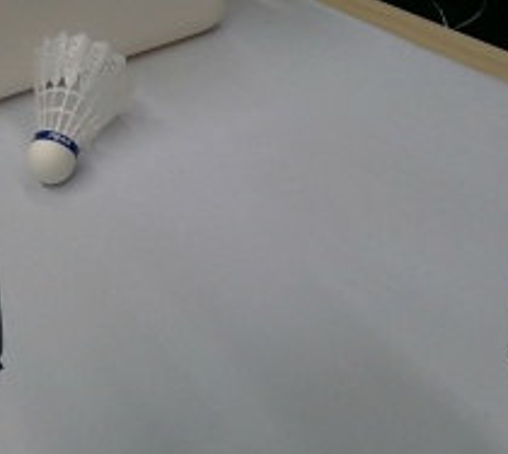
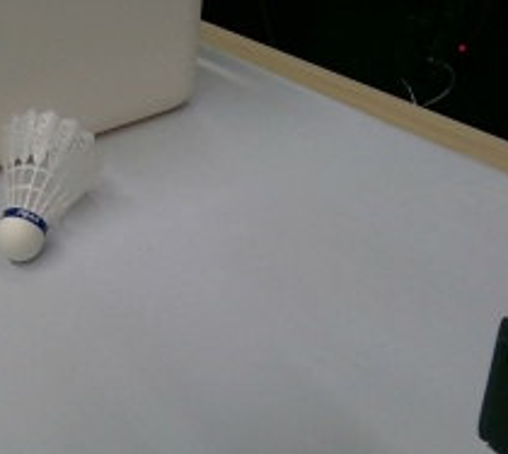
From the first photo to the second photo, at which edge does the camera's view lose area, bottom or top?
Bottom.

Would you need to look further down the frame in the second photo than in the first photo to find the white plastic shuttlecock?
Yes.

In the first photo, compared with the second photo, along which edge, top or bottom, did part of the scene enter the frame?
Bottom.

